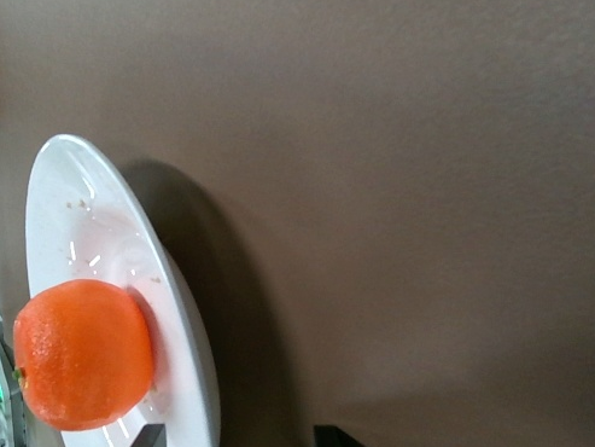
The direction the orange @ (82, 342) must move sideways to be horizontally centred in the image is right.
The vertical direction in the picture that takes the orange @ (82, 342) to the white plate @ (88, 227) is up.
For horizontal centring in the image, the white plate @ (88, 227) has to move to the right.
